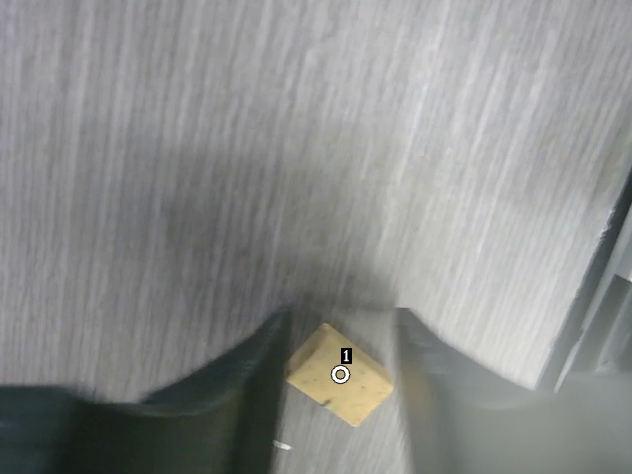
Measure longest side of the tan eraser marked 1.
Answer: 3.4 centimetres
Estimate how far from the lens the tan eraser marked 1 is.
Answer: 14.2 centimetres
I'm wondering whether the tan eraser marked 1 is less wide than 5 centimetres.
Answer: yes
